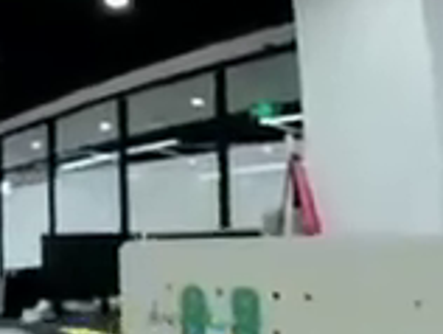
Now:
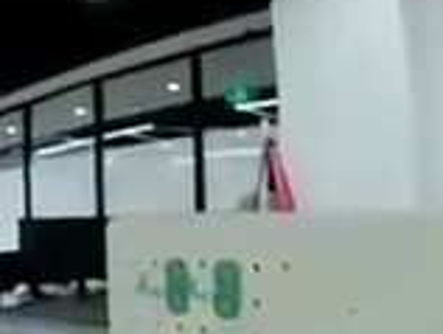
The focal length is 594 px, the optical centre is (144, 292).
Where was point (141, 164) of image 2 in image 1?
[166, 179]
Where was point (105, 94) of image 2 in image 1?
[129, 108]
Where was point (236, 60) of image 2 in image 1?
[261, 74]
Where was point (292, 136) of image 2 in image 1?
[317, 150]
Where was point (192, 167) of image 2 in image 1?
[216, 182]
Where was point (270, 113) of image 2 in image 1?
[295, 128]
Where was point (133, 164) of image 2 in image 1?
[157, 179]
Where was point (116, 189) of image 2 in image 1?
[140, 205]
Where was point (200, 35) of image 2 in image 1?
[224, 49]
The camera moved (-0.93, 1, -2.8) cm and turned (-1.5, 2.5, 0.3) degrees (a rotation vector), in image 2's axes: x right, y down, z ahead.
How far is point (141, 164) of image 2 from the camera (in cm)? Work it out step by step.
Same point in image 1: (166, 179)
Lens distortion: small
Corrected for the turn = (166, 179) rotated by (1.5, -2.5, -0.3) degrees = (139, 163)
Parallax in x = 139 - 141 = -2 px, too small to triangulate
Depth ≈ 463.6 cm
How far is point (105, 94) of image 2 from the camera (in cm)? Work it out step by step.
Same point in image 1: (129, 108)
Lens distortion: too large to triangulate
Depth ≈ 484.1 cm
